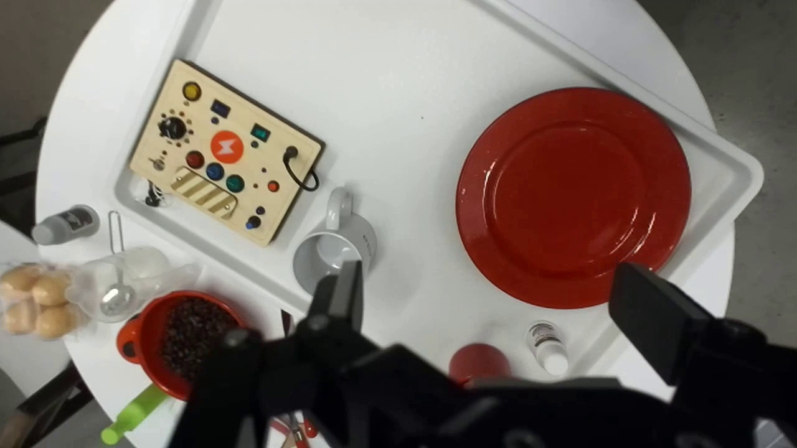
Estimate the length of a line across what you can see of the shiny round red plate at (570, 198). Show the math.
True size ≈ 26.2 cm
Edge pixels: (470, 258), (674, 134)
Size in pixels = sqrt((674 - 470)^2 + (258 - 134)^2) = 239 px
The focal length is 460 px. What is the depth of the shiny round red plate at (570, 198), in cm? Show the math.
Distance from the camera = focal length * true size / size in pixels = 460 * 26.2 / 239 = 50.4 cm
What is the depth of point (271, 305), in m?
0.63
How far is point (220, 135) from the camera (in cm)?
55.6
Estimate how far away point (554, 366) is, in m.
0.53
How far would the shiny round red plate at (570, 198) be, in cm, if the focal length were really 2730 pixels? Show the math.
Distance from the camera = focal length * true size / size in pixels = 2730 * 26.2 / 239 = 299.3 cm
